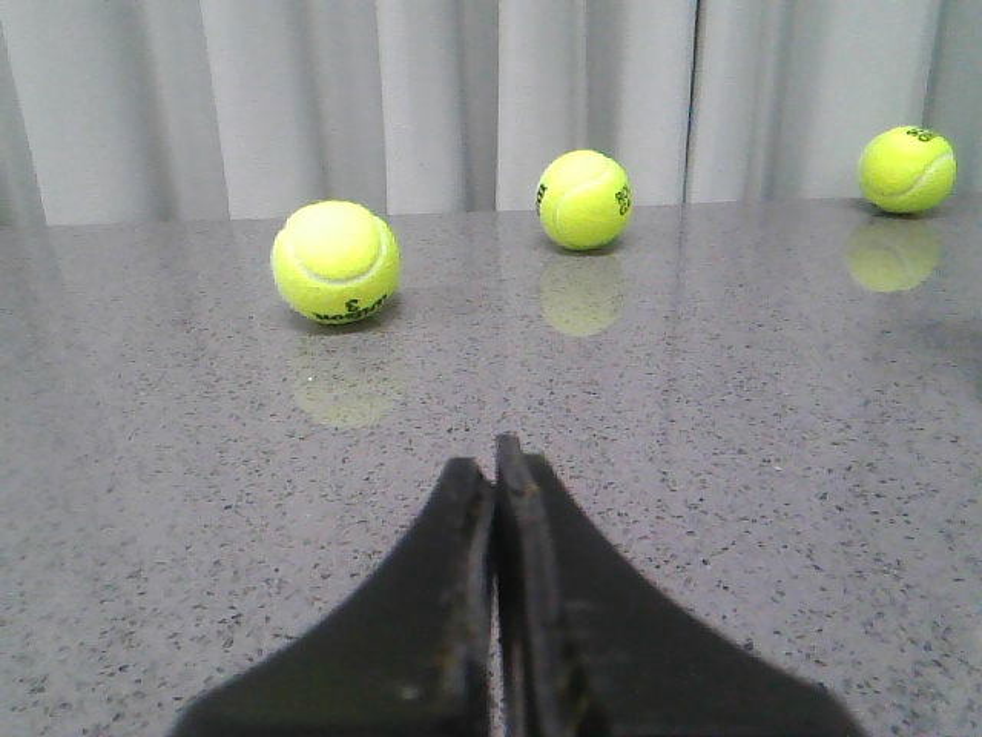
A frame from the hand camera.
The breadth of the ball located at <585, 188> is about 2.4 in.
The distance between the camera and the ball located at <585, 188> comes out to 18.9 in.
